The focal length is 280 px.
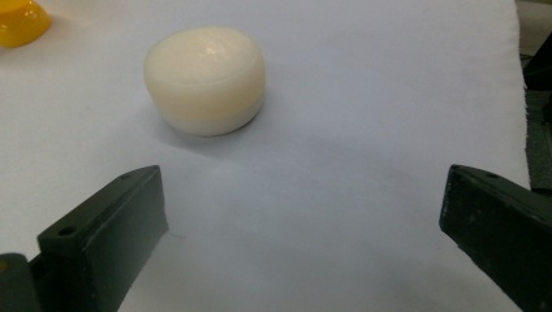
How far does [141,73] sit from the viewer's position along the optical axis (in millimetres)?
199

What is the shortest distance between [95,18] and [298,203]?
0.805 feet

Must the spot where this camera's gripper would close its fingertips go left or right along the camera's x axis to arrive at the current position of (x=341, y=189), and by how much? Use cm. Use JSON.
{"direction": "right", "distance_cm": 2.5}

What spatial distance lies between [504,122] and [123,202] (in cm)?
20.4

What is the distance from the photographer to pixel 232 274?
119 mm

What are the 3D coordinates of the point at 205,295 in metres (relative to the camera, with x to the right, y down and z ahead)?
(-0.028, 0.057, 0.114)

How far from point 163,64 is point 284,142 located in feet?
0.250

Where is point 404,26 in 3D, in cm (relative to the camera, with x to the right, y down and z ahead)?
(10.7, -10.8, 23.4)

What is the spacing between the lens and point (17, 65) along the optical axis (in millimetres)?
205

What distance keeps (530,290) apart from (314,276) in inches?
2.81

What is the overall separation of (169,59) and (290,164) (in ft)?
0.279

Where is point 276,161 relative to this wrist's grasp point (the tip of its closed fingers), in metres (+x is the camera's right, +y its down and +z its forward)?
(-0.008, -0.003, 0.040)

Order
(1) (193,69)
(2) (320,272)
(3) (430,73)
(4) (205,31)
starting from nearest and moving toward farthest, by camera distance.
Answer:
(2) (320,272), (1) (193,69), (4) (205,31), (3) (430,73)

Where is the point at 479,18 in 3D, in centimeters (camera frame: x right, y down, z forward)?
(17.6, -11.8, 24.2)

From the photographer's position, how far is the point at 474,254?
77 mm

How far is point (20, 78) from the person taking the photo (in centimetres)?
19.6

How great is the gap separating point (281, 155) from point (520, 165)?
128 mm

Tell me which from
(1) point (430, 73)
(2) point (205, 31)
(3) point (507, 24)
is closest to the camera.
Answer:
(2) point (205, 31)

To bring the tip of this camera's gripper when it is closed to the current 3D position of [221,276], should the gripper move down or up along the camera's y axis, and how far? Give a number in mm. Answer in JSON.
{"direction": "down", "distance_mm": 44}

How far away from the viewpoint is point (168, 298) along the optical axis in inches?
4.45

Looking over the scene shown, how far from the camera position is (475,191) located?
0.076 metres

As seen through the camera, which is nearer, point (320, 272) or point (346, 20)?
point (320, 272)

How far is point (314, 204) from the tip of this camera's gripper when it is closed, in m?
0.032

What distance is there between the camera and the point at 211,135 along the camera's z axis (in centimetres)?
15.8

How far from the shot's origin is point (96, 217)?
63mm

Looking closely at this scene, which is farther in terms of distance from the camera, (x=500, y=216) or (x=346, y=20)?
(x=346, y=20)
